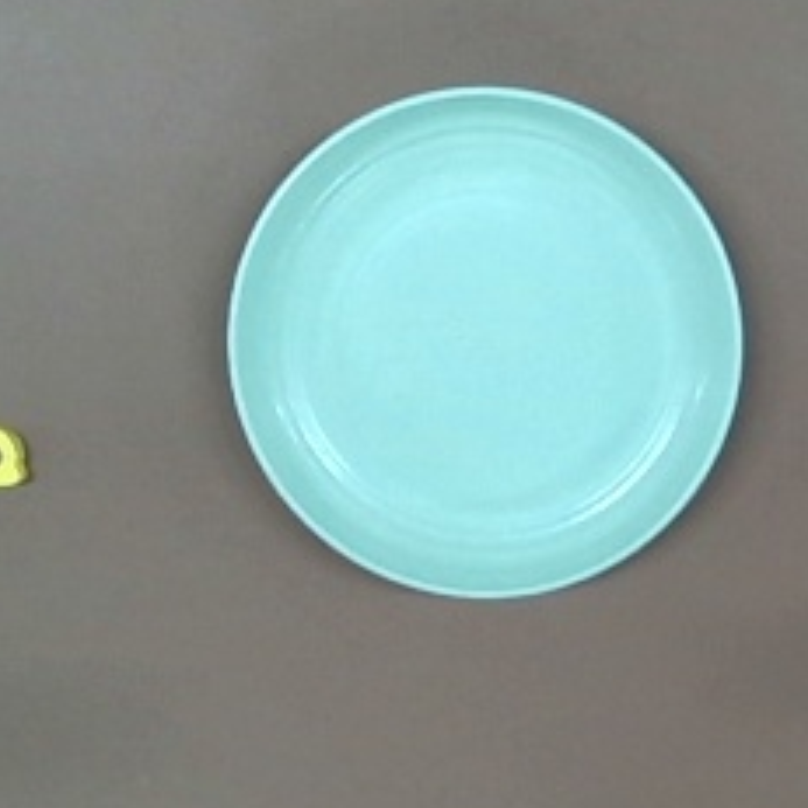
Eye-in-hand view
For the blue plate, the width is 7.8 in.
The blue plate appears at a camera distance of 21.2 in.
